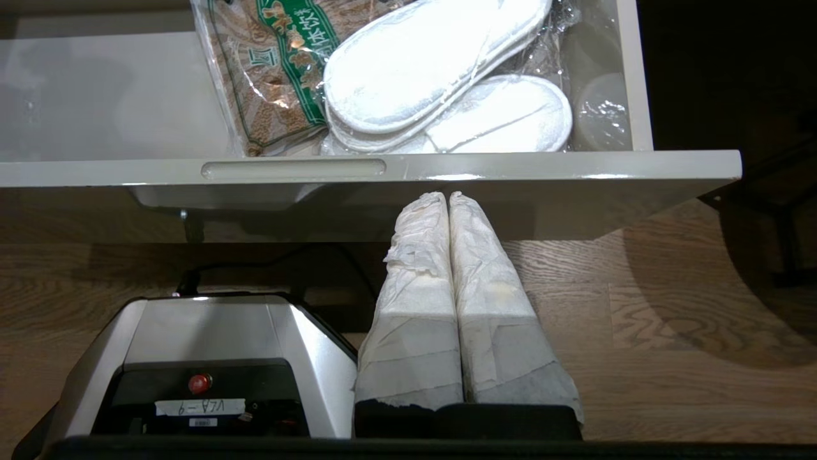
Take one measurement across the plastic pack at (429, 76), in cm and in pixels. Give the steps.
Physical size ~ 25.7 cm
Edges: (324, 78), (567, 74)
Size in pixels = sqrt((567 - 324)**2 + (78 - 74)**2) = 243 px
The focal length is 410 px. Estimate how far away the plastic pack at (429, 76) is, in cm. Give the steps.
Depth = focal length * physical size / size in pixels = 410 * 25.7 / 243 = 43.4 cm
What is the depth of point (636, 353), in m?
0.801
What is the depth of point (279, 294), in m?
0.608
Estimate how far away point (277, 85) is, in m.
0.455
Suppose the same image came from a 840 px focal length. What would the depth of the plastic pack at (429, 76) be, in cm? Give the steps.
Depth = focal length * physical size / size in pixels = 840 * 25.7 / 243 = 88.8 cm
